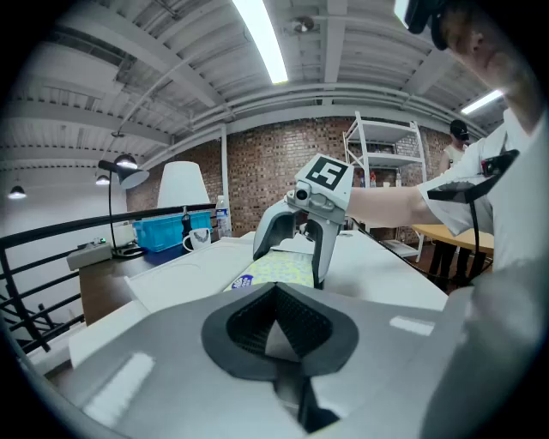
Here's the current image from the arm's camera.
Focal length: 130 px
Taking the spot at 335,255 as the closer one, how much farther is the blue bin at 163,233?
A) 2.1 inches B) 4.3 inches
B)
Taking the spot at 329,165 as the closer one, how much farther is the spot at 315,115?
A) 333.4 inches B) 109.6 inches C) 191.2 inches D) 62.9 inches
D)
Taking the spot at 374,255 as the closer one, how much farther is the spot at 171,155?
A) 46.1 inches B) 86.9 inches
B)
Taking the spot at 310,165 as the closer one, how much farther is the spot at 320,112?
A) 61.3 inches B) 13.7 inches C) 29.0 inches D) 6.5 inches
A)
